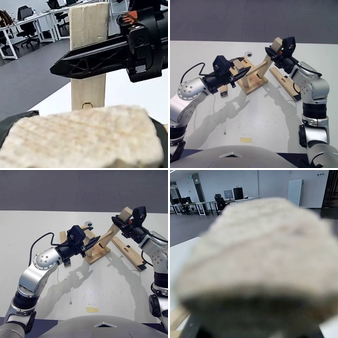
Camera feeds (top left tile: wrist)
How far back from the lens is the upright leg at pixel (80, 155)?
around 2.1 inches
How far back from the lens is pixel (109, 52)?
around 7.2 inches
How far back from the lens is pixel (124, 40)?
around 7.2 inches
How far back from the lens is pixel (62, 63)?
around 7.7 inches
How far back from the lens is pixel (146, 48)?
around 6.7 inches
